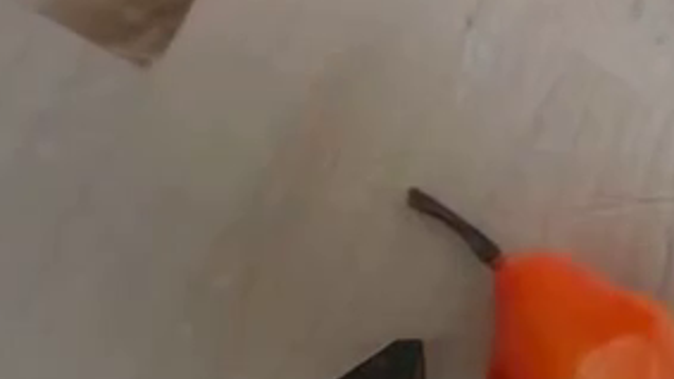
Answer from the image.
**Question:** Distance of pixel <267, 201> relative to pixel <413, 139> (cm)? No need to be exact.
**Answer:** 2 cm

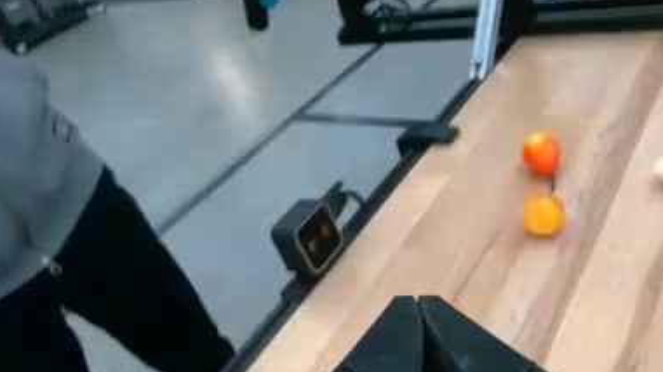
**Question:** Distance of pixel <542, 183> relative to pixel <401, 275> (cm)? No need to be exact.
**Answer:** 14 cm

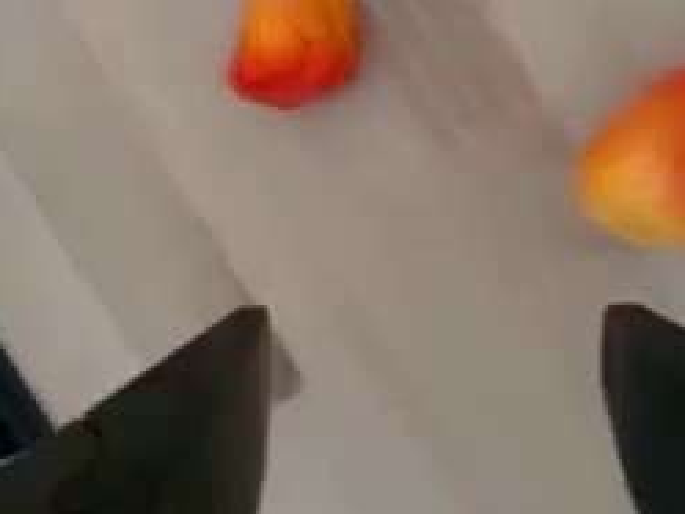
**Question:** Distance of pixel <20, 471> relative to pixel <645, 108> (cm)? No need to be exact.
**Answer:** 13 cm

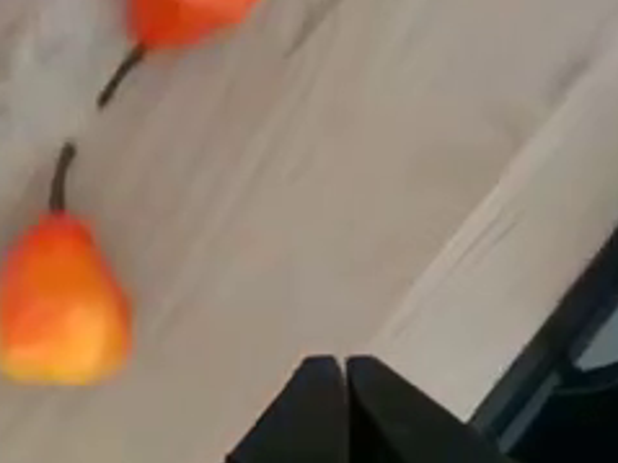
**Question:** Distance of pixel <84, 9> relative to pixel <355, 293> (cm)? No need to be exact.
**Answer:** 10 cm

